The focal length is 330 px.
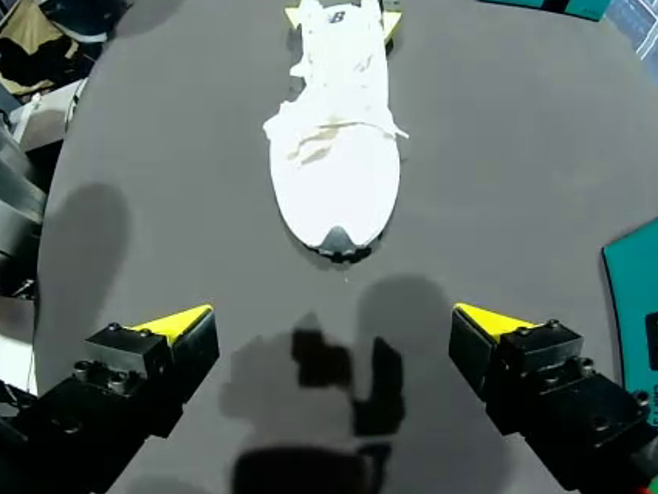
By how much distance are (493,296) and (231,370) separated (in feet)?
0.72

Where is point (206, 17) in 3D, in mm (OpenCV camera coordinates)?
(-182, -323, 366)

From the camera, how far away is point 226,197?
11.24 inches

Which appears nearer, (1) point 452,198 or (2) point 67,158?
(1) point 452,198

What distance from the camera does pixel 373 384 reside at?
0.778ft

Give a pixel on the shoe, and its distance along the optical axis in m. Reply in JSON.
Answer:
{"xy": [336, 101], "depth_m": 0.218}

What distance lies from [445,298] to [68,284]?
36.5 centimetres

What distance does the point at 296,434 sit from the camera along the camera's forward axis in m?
0.23

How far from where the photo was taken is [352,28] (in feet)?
0.75

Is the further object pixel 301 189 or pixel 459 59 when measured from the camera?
pixel 459 59

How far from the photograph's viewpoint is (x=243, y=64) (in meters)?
0.33

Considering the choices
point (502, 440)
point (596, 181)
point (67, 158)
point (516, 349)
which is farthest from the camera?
point (67, 158)

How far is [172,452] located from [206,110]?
342 mm

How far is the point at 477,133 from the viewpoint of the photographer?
0.29 m

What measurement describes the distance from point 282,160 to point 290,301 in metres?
0.11

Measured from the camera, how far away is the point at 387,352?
244mm

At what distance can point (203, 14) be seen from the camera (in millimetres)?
369

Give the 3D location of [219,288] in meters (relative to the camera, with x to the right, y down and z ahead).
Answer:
(-0.091, 0.037, 0.263)
